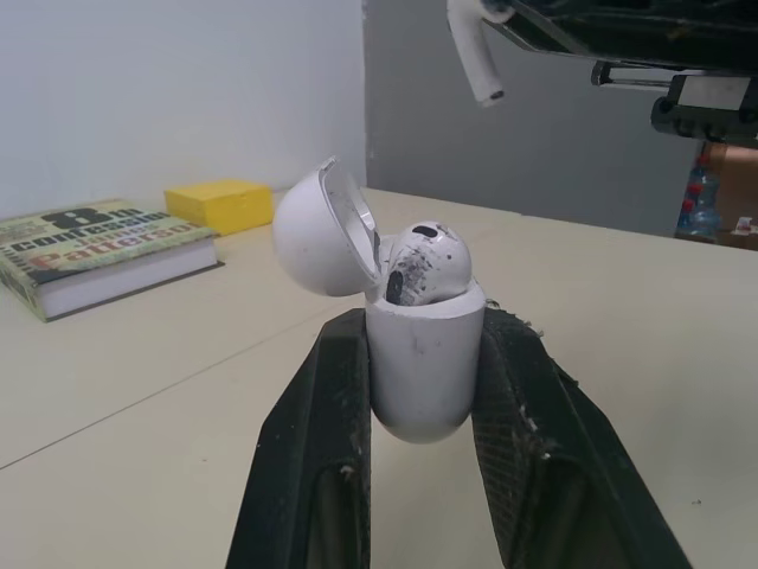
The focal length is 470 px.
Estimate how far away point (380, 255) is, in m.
0.076
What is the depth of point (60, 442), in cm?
23.7
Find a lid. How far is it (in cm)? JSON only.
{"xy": [325, 225], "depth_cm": 6.6}
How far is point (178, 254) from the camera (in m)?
0.432
